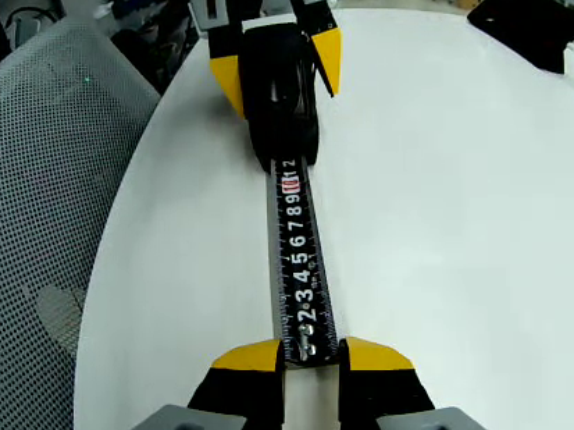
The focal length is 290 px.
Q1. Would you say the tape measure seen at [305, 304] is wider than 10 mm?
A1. Yes.

